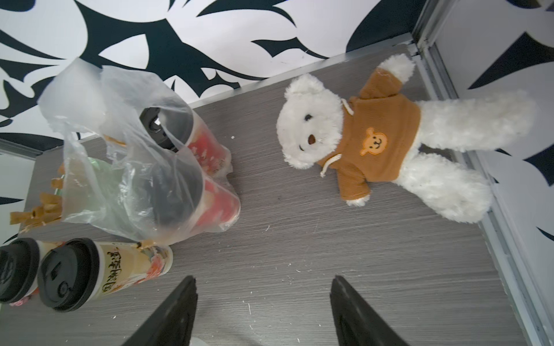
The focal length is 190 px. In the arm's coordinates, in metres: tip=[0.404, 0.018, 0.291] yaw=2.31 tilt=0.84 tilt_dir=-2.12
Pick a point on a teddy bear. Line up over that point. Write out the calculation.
Teddy bear: at (362, 136)
Going straight down, the gripper lands at: (314, 256)
Error right in the image ≈ 0.089 m
Error up in the image ≈ 0.163 m
Image right, in the arm's axes = (cos(yaw), sin(yaw)) = (cos(2.31), sin(2.31)) = (-0.674, 0.739)
Image up, in the arm's axes = (-sin(yaw), cos(yaw)) = (-0.739, -0.674)
Move = error right × image right + error up × image up = 0.089 × (-0.674, 0.739) + 0.163 × (-0.739, -0.674) = (-0.180, -0.044) m
New position = tip + move = (0.404, 0.018) + (-0.180, -0.044) = (0.224, -0.026) m
Distance to move = √((-0.180)² + (-0.044)²) = 0.185 m
Lined up before the move (within 0.02 m)? 0.185 ≥ 0.02, so no
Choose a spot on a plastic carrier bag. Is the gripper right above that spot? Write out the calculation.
Plastic carrier bag: at (160, 195)
Going straight down, the gripper lands at: (314, 256)
Error right in the image ≈ -0.123 m
Error up in the image ≈ 0.059 m
Image right, in the arm's axes = (cos(yaw), sin(yaw)) = (cos(2.31), sin(2.31)) = (-0.674, 0.739)
Image up, in the arm's axes = (-sin(yaw), cos(yaw)) = (-0.739, -0.674)
Move = error right × image right + error up × image up = -0.123 × (-0.674, 0.739) + 0.059 × (-0.739, -0.674) = (0.039, -0.131) m
New position = tip + move = (0.404, 0.018) + (0.039, -0.131) = (0.443, -0.113) m
Distance to move = √(0.039² + (-0.131)²) = 0.137 m
Lined up (within 0.02 m)? 0.137 ≥ 0.02, so no
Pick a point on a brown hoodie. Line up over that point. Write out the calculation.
Brown hoodie: at (379, 131)
Going straight down, the gripper lands at: (314, 256)
Error right in the image ≈ 0.113 m
Error up in the image ≈ 0.167 m
Image right, in the arm's axes = (cos(yaw), sin(yaw)) = (cos(2.31), sin(2.31)) = (-0.674, 0.739)
Image up, in the arm's axes = (-sin(yaw), cos(yaw)) = (-0.739, -0.674)
Move = error right × image right + error up × image up = 0.113 × (-0.674, 0.739) + 0.167 × (-0.739, -0.674) = (-0.200, -0.029) m
New position = tip + move = (0.404, 0.018) + (-0.200, -0.029) = (0.204, -0.011) m
Distance to move = √((-0.200)² + (-0.029)²) = 0.202 m
Lined up before the move (within 0.02 m)? 0.202 ≥ 0.02, so no
